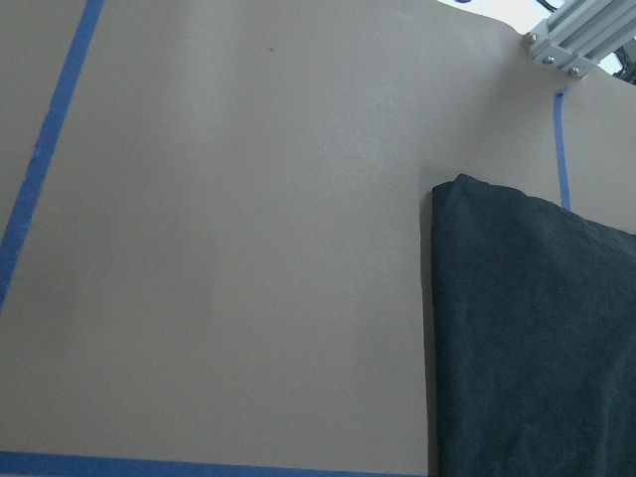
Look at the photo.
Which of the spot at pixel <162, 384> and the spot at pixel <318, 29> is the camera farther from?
The spot at pixel <318, 29>.
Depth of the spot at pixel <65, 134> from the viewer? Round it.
27cm.
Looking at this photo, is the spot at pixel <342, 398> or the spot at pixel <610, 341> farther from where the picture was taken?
The spot at pixel <610, 341>.
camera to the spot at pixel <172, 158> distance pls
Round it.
29cm.
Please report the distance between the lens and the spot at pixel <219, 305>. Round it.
27cm.
